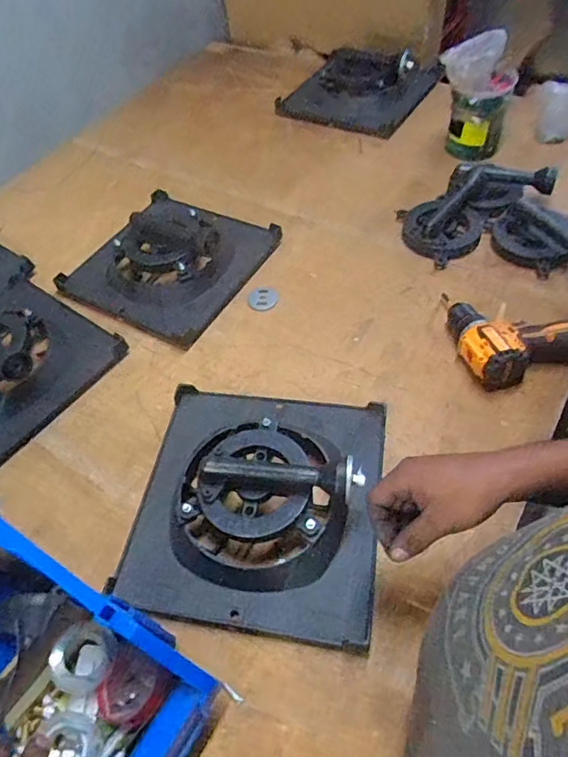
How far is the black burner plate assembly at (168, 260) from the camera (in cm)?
91.9
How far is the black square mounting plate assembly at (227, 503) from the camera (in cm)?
61.9
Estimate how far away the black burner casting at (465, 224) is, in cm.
96.6
